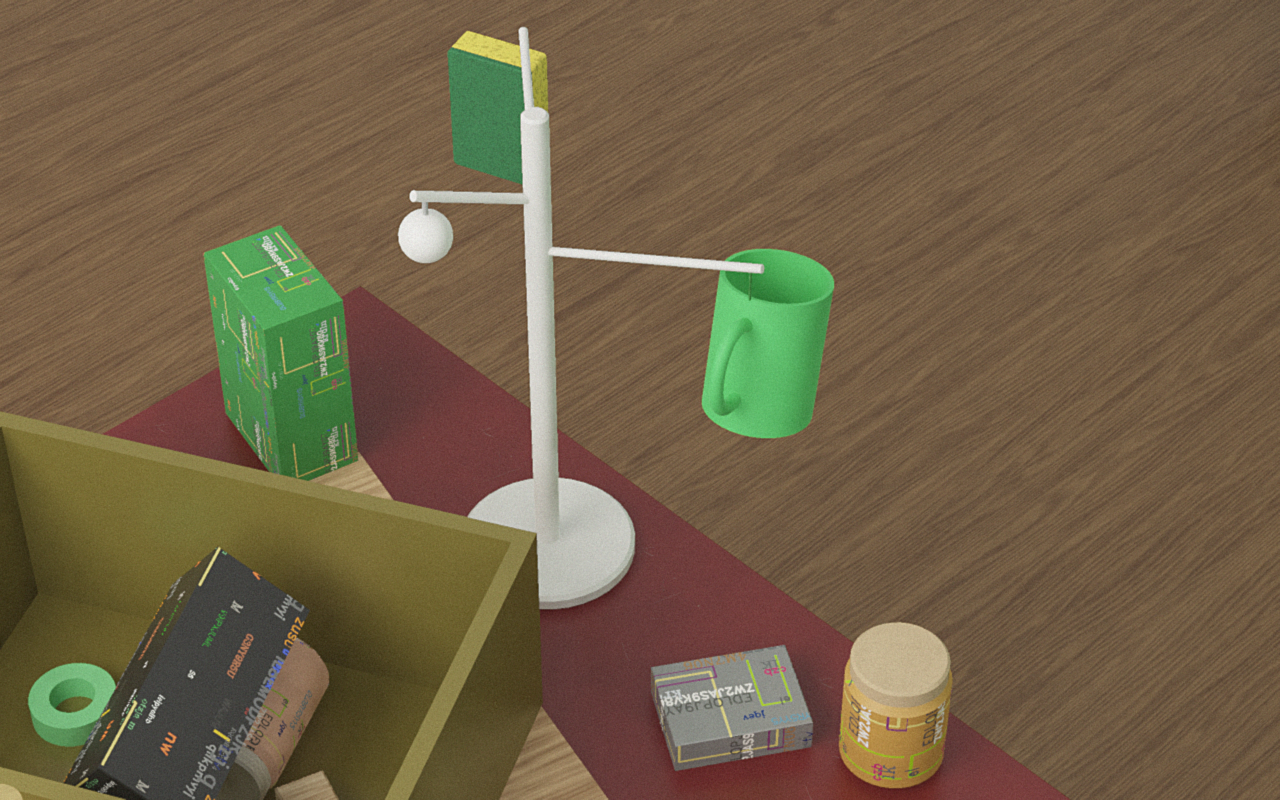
Query: What's the length of the vector from the spot at (x=314, y=249) to the box @ (x=282, y=355)? Answer in a sentence.
Result: In the real scene, the spot at (x=314, y=249) and the box @ (x=282, y=355) are separated by 5 feet, point to point.
Query: What's the length of the vector from the spot at (x=602, y=268) to the mug @ (x=767, y=344)? Answer in a sentence.
Result: In the real scene, the spot at (x=602, y=268) and the mug @ (x=767, y=344) are separated by 6 feet, point to point.
Query: What's the length of the vector from the ball @ (x=425, y=236) to the spot at (x=555, y=459)? Answer in a sentence.
Result: In the real scene, the ball @ (x=425, y=236) and the spot at (x=555, y=459) are separated by 1 foot, point to point.
Query: What's the length of the vector from the spot at (x=1127, y=269) to the spot at (x=116, y=639)? Answer in a sentence.
Result: In the real scene, the spot at (x=1127, y=269) and the spot at (x=116, y=639) are separated by 6 feet, point to point.
Query: Looking at this photo, what's the depth of the spot at (x=555, y=459)? Answer in a sentence.
Result: The image puts the spot at (x=555, y=459) at a depth of 6 feet.
